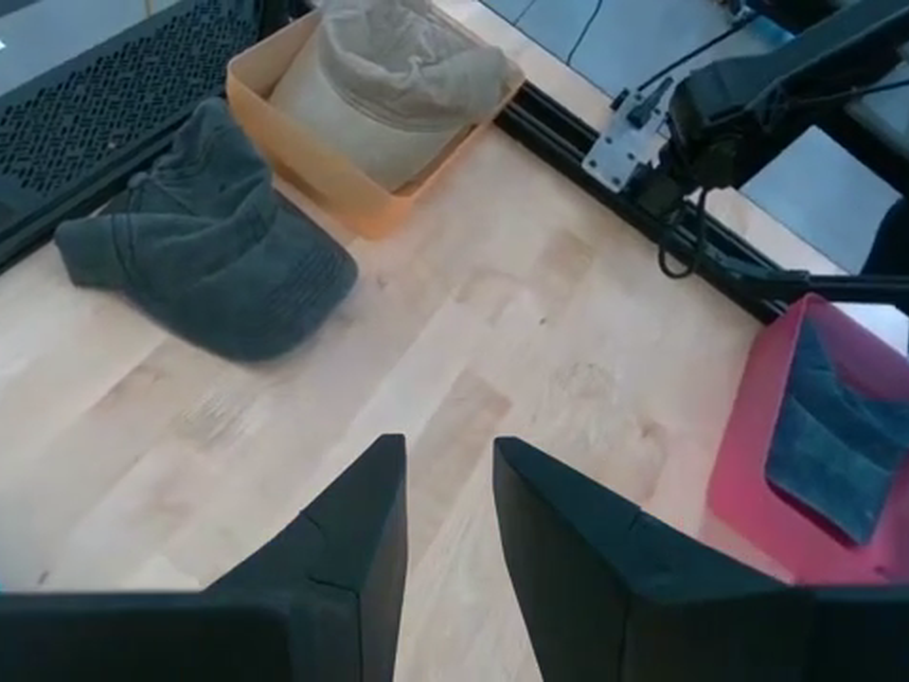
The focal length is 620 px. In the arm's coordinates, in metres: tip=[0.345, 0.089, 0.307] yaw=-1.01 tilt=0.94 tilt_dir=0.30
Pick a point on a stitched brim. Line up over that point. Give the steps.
Stitched brim: pixel (260, 304)
Going straight down, the gripper lands at: (225, 639)
Gap right in the picture ≈ -0.009 m (measured in the arm's xy plane; from this camera angle, the point appears right of the landing spot)
Gap up in the picture ≈ 0.211 m
Picture right, in the arm's axes = (cos(yaw), sin(yaw)) = (cos(-1.01), sin(-1.01)) = (0.532, -0.847)
Picture up, in the arm's axes = (-sin(yaw), cos(yaw)) = (0.847, 0.532)
Move = gap right * picture right + gap up * picture up = -0.009 * (0.532, -0.847) + 0.211 * (0.847, 0.532) = (0.174, 0.120) m
Goal = tip + move = (0.345, 0.089) + (0.174, 0.120) = (0.519, 0.209) m
Distance to move = sqrt(0.174^2 + 0.120^2) = 0.211 m
Lined up already (within 0.02 m)? 0.211 >= 0.02, so no
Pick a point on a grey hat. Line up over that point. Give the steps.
Grey hat: pixel (205, 249)
Going straight down, the gripper lands at: (225, 639)
Gap right in the picture ≈ -0.053 m
Gap up in the picture ≈ 0.237 m
Picture right, in the arm's axes = (cos(yaw), sin(yaw)) = (cos(-1.01), sin(-1.01)) = (0.532, -0.847)
Picture up, in the arm's axes = (-sin(yaw), cos(yaw)) = (0.847, 0.532)
Move = gap right * picture right + gap up * picture up = -0.053 * (0.532, -0.847) + 0.237 * (0.847, 0.532) = (0.173, 0.171) m
Goal = tip + move = (0.345, 0.089) + (0.173, 0.171) = (0.518, 0.260) m
Distance to move = sqrt(0.173^2 + 0.171^2) = 0.243 m
Lined up already (within 0.02 m)? 0.243 >= 0.02, so no
